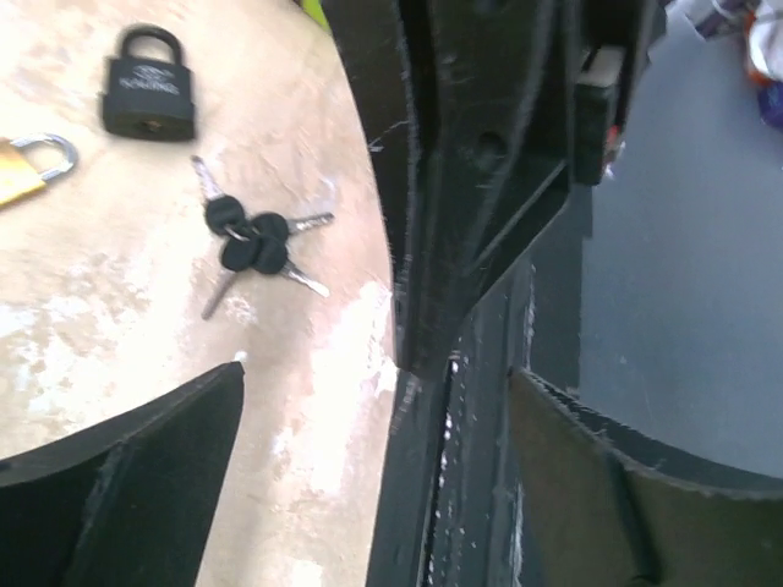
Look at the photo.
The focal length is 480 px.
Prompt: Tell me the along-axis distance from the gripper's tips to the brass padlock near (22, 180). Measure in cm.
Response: 16.4 centimetres.

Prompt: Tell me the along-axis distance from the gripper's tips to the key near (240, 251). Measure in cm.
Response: 15.4 centimetres.

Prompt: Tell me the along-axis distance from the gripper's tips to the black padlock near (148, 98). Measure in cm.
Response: 22.1 centimetres.

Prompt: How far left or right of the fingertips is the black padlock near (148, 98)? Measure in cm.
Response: 15.3 centimetres left.

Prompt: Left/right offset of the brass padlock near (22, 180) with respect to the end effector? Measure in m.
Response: 0.219 metres left.

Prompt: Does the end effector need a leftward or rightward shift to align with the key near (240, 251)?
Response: Left.

